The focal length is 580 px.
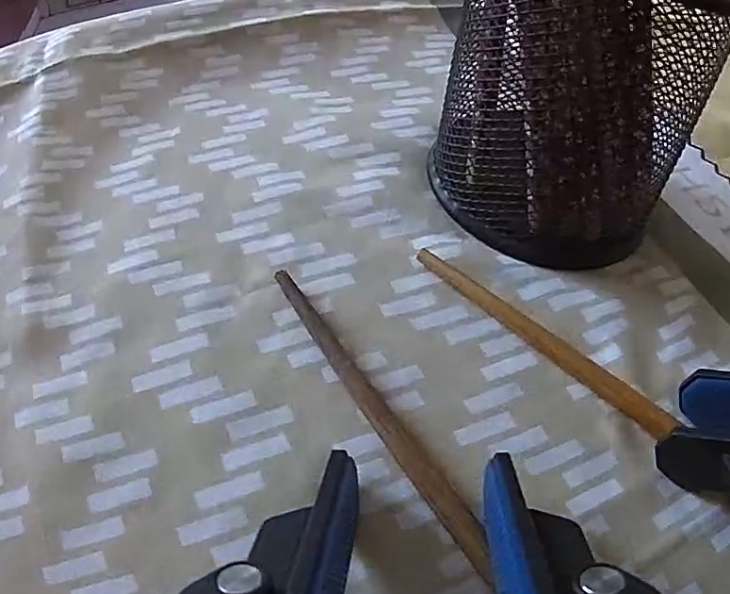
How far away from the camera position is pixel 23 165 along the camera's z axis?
0.180m

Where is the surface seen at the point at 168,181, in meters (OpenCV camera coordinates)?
(-0.067, -0.039, 0.186)

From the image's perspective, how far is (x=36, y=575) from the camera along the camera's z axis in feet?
0.343

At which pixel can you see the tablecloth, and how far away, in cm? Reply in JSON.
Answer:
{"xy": [86, 281], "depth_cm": 15.7}

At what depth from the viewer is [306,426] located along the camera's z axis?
135 millimetres

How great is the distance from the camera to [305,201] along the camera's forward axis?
18.3cm

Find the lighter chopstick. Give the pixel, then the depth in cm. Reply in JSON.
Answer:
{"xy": [538, 338], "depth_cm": 15.5}

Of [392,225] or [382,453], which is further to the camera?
[392,225]

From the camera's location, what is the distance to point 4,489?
0.116 meters

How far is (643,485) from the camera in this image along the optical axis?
5.08 inches

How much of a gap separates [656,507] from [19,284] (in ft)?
0.617

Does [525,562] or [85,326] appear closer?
[525,562]

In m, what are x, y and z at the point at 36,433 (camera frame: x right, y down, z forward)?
(-0.083, 0.033, 0.126)

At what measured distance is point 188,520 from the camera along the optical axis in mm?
118

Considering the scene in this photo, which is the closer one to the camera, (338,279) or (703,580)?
(703,580)

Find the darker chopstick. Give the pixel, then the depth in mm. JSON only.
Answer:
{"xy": [378, 413], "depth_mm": 138}

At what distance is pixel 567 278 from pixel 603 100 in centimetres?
6.0

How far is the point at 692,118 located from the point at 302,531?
0.483 ft

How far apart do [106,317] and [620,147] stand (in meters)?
0.147

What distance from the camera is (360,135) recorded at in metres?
0.207

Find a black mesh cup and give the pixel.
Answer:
(566,121)
